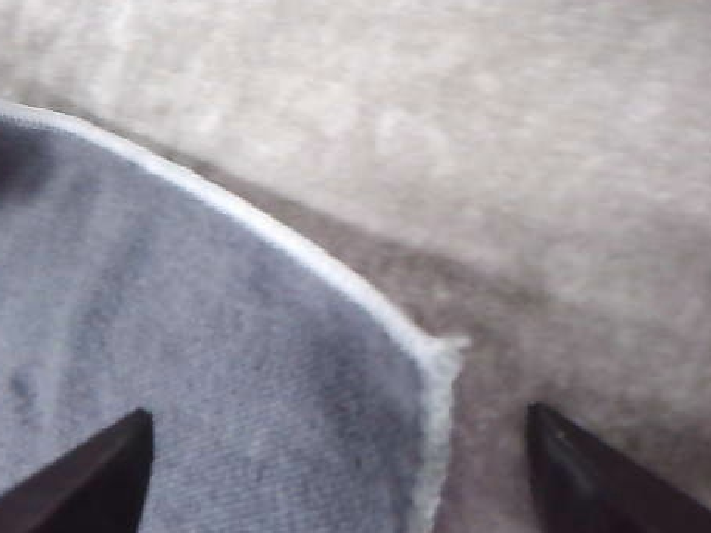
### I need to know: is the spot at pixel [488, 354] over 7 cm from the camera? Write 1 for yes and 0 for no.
1

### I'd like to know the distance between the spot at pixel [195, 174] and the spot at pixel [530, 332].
10.3 cm

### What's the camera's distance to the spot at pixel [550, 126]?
13.6 cm

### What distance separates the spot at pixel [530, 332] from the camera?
13.1 cm

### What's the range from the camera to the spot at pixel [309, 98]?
17.4 cm

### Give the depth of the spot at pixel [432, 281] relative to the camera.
14.4 cm

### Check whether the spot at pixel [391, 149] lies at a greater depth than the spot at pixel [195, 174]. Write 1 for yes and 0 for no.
0

